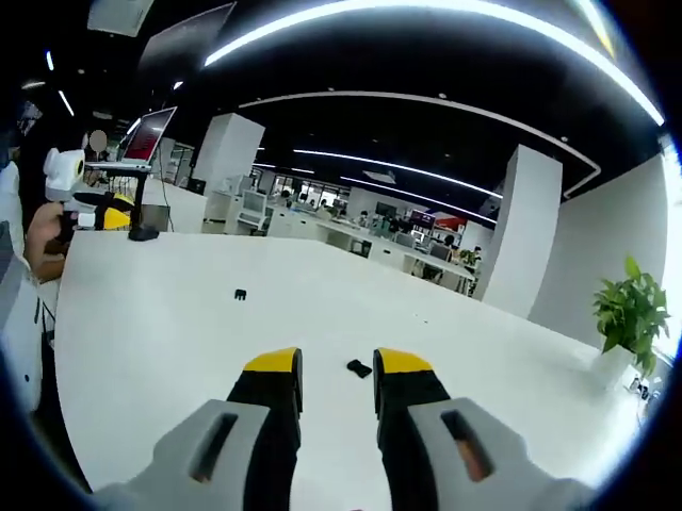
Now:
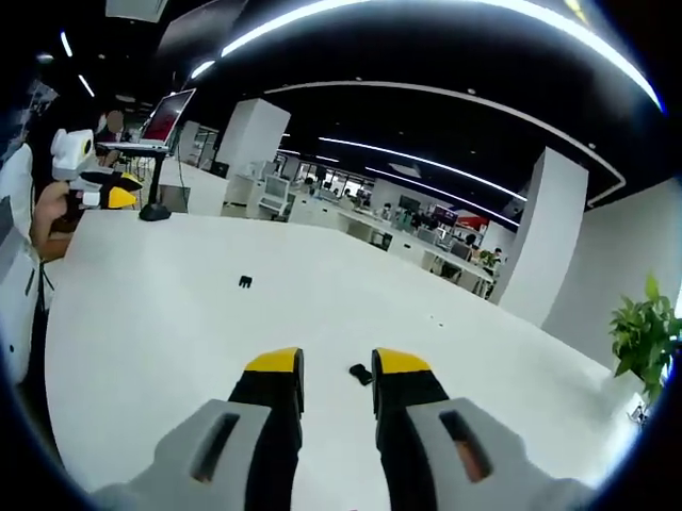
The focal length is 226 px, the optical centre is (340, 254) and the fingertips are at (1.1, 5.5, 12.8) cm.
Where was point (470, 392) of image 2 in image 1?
[463, 385]
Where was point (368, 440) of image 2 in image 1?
[369, 439]
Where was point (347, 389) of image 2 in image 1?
[347, 384]
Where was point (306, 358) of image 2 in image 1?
[303, 358]
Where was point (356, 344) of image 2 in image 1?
[350, 344]
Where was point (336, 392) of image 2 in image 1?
[335, 392]
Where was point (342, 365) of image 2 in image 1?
[339, 363]
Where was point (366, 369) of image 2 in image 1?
[362, 364]
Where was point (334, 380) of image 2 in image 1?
[332, 379]
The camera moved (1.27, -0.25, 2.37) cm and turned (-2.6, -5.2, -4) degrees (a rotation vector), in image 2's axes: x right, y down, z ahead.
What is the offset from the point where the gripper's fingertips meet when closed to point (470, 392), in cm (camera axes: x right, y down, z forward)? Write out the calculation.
In image 1: (463, 385)
Lens distortion: too large to triangulate
Depth by eye ≈ 23.7 cm
Right of the camera ≈ 18.6 cm
Down from the camera ≈ 19.8 cm
From the fingertips = (right, down, depth) - fingertips = (18.6, 19.8, 23.7) - (1.1, 5.5, 12.8) = (17.5, 14.3, 10.9) cm
Would the fingertips close on that exact spot? no
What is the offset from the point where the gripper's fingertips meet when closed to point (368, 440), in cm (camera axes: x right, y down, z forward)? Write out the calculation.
In image 1: (369, 439)
Lens distortion: too large to triangulate
Depth by eye ≈ 14.7 cm
Right of the camera ≈ 2.4 cm
Down from the camera ≈ 16.4 cm
From the fingertips = (right, down, depth) - fingertips = (2.4, 16.4, 14.7) - (1.1, 5.5, 12.8) = (1.3, 10.9, 1.9) cm
Would the fingertips close on that exact spot? no
